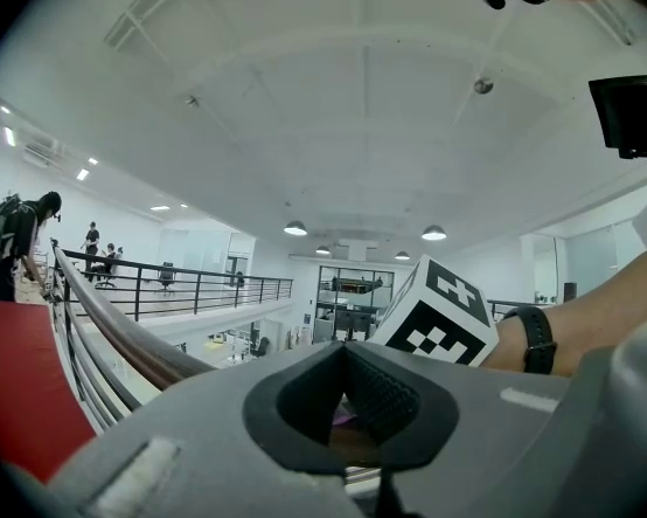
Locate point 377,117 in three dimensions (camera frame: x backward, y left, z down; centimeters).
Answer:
(-219.0, -80.4, -220.8)

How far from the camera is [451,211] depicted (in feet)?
13.06

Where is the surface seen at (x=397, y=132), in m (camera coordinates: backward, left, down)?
(-2.377, -1.201, -2.115)

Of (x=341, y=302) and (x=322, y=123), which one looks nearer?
(x=322, y=123)

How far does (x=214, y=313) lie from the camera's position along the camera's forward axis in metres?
3.47

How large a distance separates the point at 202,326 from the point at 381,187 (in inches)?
192.92

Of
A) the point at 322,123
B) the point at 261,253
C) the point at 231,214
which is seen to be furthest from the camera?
the point at 261,253

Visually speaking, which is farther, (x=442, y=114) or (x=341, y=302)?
(x=341, y=302)

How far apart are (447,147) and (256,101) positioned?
10.733ft

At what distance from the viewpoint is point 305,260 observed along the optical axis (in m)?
7.89

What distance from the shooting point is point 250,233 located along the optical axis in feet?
15.51

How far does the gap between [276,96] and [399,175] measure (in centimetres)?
279.6

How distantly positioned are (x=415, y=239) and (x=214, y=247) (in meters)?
7.33

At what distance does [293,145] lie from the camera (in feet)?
9.92

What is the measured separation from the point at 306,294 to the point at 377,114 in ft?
23.01

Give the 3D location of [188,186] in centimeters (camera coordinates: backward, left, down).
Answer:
(-257.0, 238.9, -124.4)

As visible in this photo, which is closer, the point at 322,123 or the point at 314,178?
the point at 322,123

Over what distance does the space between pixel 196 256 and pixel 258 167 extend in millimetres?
3907

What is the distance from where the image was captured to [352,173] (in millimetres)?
3613

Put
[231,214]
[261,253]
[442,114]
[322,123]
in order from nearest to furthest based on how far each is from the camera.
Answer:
1. [442,114]
2. [322,123]
3. [231,214]
4. [261,253]

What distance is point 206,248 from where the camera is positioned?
545.2 cm

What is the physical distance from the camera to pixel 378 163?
10.298ft

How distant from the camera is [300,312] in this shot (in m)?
7.68
